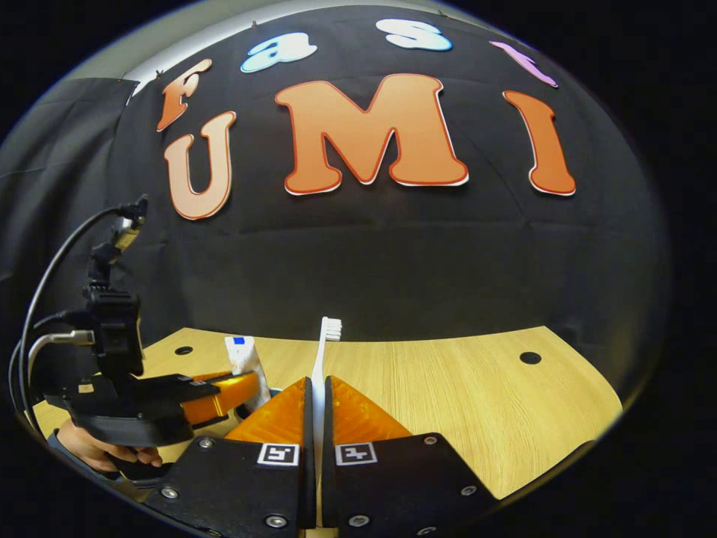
In this image, which is closer: the light wooden bench at 468,388 or the spot at 201,189? the light wooden bench at 468,388
What's the camera's distance to the toothpaste tube at 243,359 (metres)? approximately 0.234 m
Tell me the distance from the viewpoint to the spot at 139,258. Measure in metres. approximately 0.571 m
Estimate the depth separation of the spot at 166,294 relative to the spot at 362,267. Measure in metres. approximately 0.121 m
Any idea how far the light wooden bench at 468,388 is from the toothpaste tube at 243,359 (metres)? approximately 0.340 m
